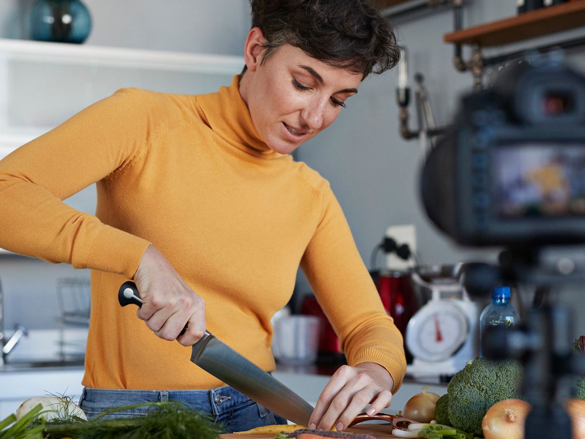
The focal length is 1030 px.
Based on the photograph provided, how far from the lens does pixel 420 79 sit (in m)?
3.14

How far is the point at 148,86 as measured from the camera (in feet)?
11.7

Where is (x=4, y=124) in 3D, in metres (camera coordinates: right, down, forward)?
(-0.93, -0.30, 3.28)

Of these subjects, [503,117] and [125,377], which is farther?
[125,377]

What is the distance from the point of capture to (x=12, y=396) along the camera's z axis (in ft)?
9.21

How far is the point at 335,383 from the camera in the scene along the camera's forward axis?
135cm

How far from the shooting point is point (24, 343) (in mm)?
3609

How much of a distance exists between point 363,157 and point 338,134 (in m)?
0.19

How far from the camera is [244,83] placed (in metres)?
1.57

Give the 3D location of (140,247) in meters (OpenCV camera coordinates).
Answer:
(-0.19, 0.03, 1.26)

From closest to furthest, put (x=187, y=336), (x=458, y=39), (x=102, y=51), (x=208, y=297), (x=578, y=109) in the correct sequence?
(x=578, y=109) < (x=187, y=336) < (x=208, y=297) < (x=458, y=39) < (x=102, y=51)

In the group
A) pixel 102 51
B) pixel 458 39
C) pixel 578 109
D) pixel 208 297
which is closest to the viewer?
pixel 578 109

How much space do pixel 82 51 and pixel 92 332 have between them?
2.06 m

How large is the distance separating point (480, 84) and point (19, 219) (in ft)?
5.78

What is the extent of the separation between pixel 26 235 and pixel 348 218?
228 centimetres

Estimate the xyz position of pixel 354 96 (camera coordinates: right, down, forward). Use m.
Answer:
(0.21, -0.41, 3.45)

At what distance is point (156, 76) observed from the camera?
11.7 ft

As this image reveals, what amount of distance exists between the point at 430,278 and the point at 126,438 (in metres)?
1.65

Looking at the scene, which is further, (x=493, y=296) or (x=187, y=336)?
(x=493, y=296)

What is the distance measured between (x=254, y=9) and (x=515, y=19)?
1.24m

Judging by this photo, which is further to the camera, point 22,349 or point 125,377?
point 22,349

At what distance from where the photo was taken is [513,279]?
1.94ft

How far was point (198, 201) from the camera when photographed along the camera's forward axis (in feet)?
4.93
